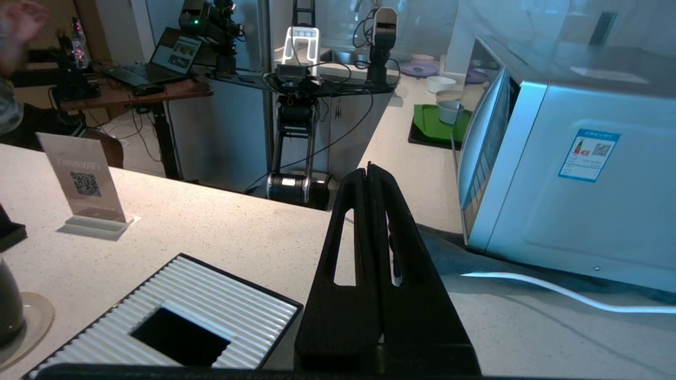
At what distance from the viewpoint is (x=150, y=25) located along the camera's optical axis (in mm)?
1698

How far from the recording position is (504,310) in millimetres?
466

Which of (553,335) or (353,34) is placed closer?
(553,335)

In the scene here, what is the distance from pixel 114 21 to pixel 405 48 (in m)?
2.62

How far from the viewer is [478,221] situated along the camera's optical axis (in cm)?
51.1

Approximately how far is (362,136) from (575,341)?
1324 mm

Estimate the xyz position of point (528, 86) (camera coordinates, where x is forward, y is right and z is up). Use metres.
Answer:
(0.414, 0.229, 0.127)

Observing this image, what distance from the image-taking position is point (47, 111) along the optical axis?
1257 mm

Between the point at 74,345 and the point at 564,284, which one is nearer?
the point at 74,345

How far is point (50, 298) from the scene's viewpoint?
44.2cm

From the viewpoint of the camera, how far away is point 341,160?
5.760 ft

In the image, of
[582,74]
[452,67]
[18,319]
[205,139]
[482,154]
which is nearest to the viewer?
[18,319]

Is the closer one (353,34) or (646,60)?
(646,60)

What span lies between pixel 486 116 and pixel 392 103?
70.7 cm

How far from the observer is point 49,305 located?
42.8 cm

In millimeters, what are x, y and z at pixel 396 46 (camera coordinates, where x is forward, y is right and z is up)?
(1744, 285, 739)

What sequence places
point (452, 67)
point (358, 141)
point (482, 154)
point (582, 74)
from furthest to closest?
point (358, 141), point (452, 67), point (482, 154), point (582, 74)

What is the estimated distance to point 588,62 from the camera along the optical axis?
0.53 metres

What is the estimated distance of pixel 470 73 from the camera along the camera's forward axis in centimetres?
79.9

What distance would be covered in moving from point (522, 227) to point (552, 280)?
0.293 ft

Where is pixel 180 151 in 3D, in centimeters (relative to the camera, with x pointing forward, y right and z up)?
(195.6, -92.1, 22.6)

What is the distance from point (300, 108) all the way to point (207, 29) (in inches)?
16.87

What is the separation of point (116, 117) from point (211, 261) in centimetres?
295.2
